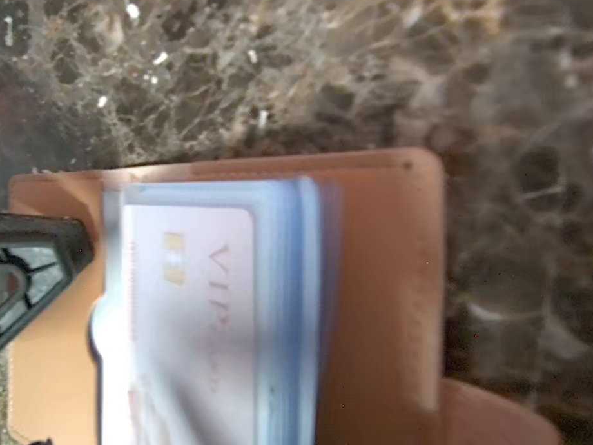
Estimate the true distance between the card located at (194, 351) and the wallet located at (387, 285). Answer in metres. 0.04 m.
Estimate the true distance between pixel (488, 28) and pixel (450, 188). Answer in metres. 0.03 m.
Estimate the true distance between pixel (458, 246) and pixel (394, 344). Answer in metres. 0.02 m.
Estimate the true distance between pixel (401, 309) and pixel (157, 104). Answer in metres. 0.08 m.
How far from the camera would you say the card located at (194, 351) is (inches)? 4 in.
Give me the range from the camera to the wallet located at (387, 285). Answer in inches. 4 in.
